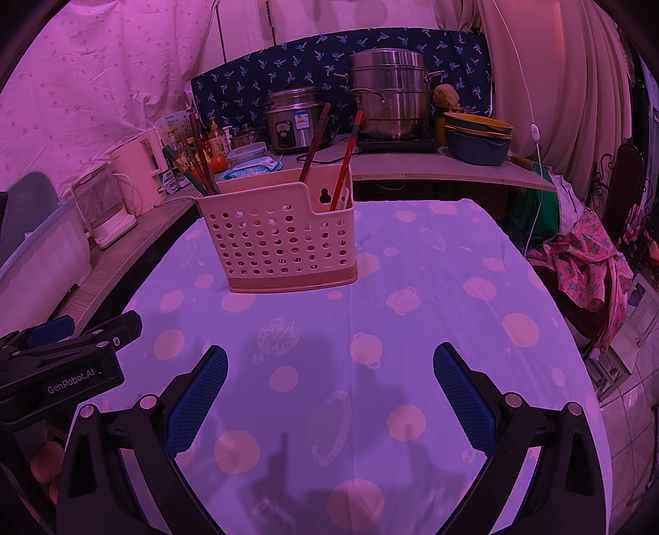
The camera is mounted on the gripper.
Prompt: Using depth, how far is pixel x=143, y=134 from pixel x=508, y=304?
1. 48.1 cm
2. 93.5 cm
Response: 2

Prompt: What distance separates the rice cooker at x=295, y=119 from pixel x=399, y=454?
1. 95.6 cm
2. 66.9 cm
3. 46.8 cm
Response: 1

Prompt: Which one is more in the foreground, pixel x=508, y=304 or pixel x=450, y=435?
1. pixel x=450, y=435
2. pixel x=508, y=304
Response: 1

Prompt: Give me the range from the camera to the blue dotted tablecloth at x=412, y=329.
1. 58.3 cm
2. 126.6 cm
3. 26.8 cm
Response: 3

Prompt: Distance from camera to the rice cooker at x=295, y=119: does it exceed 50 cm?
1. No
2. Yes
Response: 2

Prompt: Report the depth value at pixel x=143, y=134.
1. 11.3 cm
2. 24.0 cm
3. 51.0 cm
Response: 3

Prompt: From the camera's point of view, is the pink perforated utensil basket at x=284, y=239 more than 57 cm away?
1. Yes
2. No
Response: 2

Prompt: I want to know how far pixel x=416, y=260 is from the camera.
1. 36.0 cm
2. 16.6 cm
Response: 1

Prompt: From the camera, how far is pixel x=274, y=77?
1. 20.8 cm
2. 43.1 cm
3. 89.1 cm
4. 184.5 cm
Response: 3

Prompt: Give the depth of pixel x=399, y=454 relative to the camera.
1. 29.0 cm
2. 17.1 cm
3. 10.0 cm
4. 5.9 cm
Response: 2

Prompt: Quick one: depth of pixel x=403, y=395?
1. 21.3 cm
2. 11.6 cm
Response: 1

